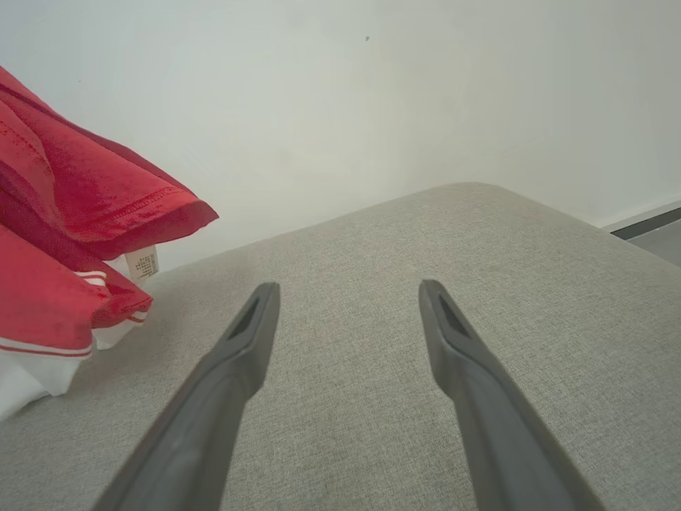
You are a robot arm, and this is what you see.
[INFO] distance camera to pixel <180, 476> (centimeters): 5.5
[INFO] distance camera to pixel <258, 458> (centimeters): 18.4
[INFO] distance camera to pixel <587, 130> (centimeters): 64.3
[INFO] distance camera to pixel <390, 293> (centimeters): 28.2
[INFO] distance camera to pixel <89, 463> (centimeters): 20.4
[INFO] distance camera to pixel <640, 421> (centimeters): 15.2
